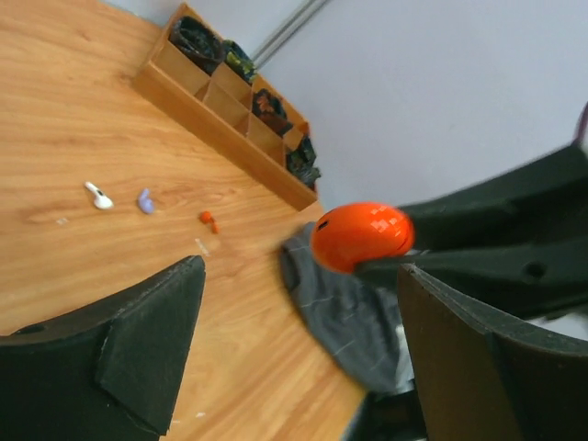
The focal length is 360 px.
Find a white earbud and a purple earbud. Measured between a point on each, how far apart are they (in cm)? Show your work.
White earbud: at (103, 202), depth ≈ 35.6 cm
Purple earbud: at (145, 204), depth ≈ 39.6 cm
Offset in the image plane ≈ 2.5 cm
Depth offset = 39.6 − 35.6 = 4.0 cm
Distance = √(offset in the image plane² + depth offset²) = √(2.5² + 4.0²) = 4.7 cm
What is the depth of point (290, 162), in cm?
64.3
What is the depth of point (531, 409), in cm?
6.1
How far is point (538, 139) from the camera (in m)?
0.654
